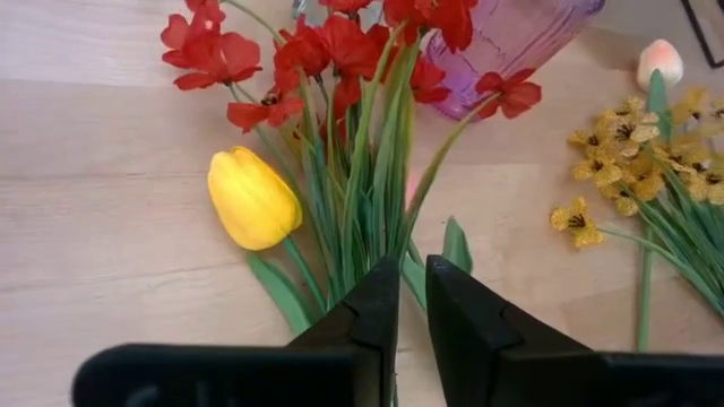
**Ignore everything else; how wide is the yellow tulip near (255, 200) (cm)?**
Close to 3.0 cm.

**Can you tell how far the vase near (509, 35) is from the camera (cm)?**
Maybe 19.0 cm.

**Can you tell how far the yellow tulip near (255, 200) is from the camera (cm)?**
Roughly 14.6 cm from the viewpoint.

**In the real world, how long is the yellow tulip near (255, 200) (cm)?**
It measures roughly 4.4 cm.

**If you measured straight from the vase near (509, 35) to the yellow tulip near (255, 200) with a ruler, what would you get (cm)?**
Roughly 15.4 cm in a straight line.

